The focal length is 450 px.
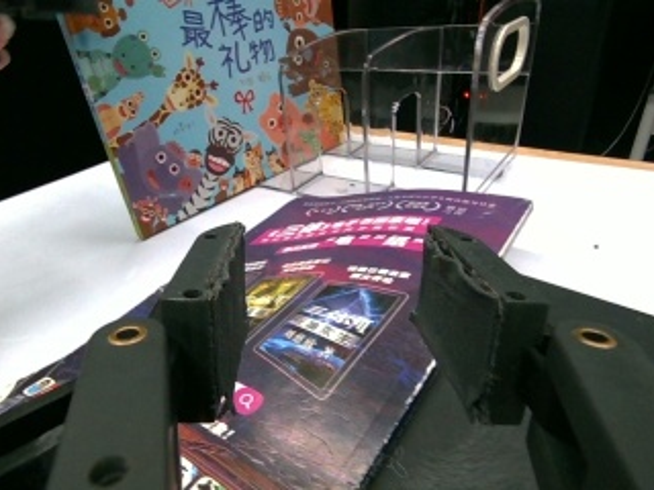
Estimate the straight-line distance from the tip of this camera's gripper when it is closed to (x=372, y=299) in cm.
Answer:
9.8

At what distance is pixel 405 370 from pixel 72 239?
1.101 feet

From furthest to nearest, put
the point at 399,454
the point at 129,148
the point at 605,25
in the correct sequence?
1. the point at 605,25
2. the point at 129,148
3. the point at 399,454

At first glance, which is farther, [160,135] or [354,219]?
[160,135]

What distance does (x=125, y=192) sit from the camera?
0.347 meters

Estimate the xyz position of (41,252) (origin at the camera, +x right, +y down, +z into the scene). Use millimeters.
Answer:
(-245, 6, 365)

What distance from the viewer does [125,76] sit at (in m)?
0.323

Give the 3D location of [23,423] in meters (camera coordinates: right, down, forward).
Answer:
(-0.044, 0.026, 0.061)

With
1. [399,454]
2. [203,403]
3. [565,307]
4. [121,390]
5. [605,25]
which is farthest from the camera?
[605,25]

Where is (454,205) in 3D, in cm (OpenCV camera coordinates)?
(7.9, -2.5, 28.2)

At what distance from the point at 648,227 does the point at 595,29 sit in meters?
1.354

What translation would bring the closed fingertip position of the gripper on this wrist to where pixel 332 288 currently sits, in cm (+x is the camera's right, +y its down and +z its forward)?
(0.1, 1.5, 10.5)

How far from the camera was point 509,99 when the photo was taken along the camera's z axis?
1.188ft

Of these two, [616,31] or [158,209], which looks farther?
[616,31]

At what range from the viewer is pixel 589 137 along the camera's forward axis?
1.568 metres

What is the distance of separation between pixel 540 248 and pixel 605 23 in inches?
54.53

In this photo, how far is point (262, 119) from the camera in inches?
16.87

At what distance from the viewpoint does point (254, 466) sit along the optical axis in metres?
0.140

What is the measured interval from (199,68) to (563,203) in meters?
0.317

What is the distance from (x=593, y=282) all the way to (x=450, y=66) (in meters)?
0.226

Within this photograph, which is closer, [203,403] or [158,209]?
[203,403]

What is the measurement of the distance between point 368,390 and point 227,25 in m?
0.337

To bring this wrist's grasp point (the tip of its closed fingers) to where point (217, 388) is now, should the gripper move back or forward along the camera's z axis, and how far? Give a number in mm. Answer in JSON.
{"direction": "back", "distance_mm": 36}

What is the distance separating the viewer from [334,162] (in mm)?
475

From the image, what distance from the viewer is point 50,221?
41.3cm

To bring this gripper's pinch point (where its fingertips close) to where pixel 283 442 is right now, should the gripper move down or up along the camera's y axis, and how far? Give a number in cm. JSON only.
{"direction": "down", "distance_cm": 5.9}

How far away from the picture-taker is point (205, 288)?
75 millimetres
